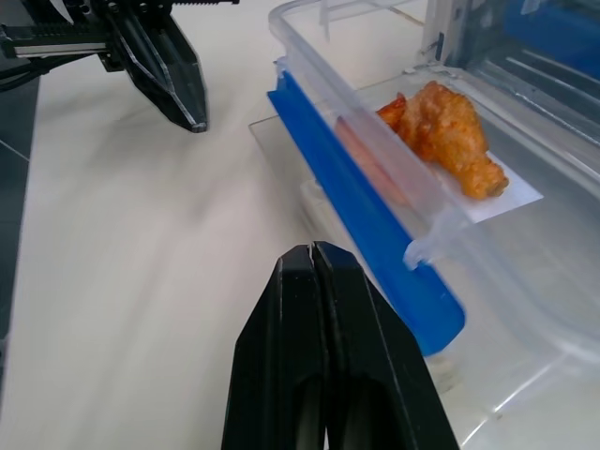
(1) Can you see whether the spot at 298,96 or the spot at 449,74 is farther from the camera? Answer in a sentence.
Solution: For the spot at 298,96 versus the spot at 449,74, the deeper object is the spot at 449,74.
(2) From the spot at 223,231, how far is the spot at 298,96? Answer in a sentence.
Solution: The distance of the spot at 223,231 from the spot at 298,96 is about 3.3 in.
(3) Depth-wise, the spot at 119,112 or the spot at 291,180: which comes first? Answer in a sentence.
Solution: Of the spot at 291,180 and the spot at 119,112, the one nearer the lens is the spot at 291,180.
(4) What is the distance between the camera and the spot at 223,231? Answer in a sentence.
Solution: In this image, the depth of the spot at 223,231 is roughly 8.2 in.
